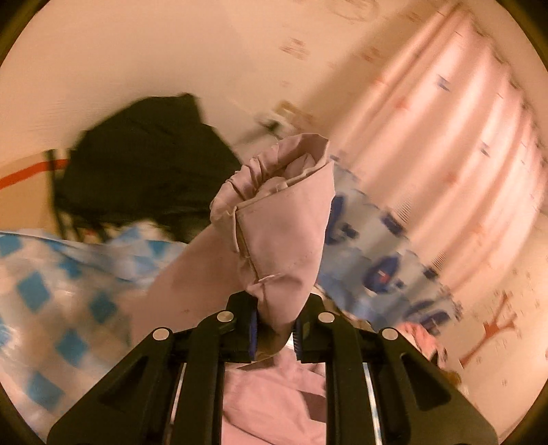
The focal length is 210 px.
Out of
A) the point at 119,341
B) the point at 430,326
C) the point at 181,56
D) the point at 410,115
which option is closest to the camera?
the point at 119,341

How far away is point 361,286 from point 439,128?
0.804 meters

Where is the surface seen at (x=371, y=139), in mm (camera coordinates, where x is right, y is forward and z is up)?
(367, 670, 307)

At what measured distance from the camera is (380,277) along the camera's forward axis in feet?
2.756

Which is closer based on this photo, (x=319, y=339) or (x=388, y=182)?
(x=319, y=339)

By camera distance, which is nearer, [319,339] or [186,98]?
[319,339]

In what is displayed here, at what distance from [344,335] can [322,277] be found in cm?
89.1

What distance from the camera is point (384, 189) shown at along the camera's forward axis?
29.62 inches

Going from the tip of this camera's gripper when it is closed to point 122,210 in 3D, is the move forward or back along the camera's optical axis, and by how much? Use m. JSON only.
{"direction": "forward", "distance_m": 0.229}

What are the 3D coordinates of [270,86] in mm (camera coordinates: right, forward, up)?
(-5, 750, 569)

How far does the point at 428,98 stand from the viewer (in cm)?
59.7

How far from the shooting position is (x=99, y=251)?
31.0 cm

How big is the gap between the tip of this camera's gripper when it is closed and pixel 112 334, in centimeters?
34.4

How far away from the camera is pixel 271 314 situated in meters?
0.087

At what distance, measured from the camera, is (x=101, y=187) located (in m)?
0.306

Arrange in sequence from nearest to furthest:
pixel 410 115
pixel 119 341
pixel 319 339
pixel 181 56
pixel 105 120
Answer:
1. pixel 319 339
2. pixel 119 341
3. pixel 105 120
4. pixel 181 56
5. pixel 410 115

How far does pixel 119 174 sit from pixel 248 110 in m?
0.621

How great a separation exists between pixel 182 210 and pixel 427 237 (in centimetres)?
101.1

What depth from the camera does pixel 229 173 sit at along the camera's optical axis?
613 mm

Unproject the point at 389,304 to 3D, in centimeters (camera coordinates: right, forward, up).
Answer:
(63.0, 94.2, -44.0)

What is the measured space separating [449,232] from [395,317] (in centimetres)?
55.1

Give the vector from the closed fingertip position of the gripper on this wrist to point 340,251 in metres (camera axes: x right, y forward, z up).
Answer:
(0.288, 0.720, -0.085)

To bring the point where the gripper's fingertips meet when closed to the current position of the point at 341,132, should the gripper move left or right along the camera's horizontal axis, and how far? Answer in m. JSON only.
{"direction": "right", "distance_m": 0.239}

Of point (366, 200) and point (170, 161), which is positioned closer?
point (170, 161)

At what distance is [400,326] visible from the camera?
106.5 cm

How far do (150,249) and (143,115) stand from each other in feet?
1.024

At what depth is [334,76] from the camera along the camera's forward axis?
71.4 centimetres
